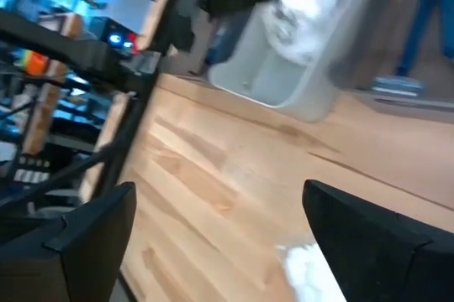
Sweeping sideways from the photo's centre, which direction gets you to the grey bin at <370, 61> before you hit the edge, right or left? right
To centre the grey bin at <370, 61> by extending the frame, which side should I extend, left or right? right
